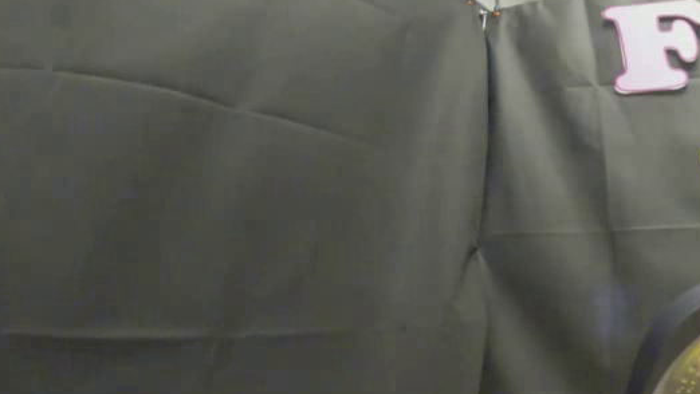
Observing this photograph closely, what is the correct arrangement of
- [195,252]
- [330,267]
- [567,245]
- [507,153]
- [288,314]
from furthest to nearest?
[507,153]
[567,245]
[330,267]
[288,314]
[195,252]

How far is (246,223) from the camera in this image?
2.196 feet

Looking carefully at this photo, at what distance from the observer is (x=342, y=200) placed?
31.35 inches

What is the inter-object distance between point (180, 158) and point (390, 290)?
0.47 metres

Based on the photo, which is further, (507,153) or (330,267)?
(507,153)

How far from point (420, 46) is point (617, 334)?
2.982 feet

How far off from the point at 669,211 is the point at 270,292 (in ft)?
2.60

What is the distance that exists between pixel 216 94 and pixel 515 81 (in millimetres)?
796

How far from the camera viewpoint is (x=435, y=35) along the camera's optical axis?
108.4 cm

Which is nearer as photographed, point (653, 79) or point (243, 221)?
point (243, 221)

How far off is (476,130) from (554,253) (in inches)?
16.95

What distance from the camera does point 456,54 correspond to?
1117mm

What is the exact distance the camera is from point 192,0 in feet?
2.18

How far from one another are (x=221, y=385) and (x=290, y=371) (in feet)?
0.40

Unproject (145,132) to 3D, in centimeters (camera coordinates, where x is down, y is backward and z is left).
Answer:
(-11.7, -59.0, 31.4)

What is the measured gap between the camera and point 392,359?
0.75 meters

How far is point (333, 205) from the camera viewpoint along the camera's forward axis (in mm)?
780

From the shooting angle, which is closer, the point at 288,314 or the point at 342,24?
the point at 288,314

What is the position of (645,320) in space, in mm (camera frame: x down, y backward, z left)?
(273, -664, -577)

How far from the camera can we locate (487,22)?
1248 millimetres

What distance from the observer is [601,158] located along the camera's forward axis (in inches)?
33.31

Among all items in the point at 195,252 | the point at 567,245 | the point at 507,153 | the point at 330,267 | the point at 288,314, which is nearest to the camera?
the point at 195,252

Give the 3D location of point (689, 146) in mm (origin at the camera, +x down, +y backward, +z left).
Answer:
(-156, -708, -712)
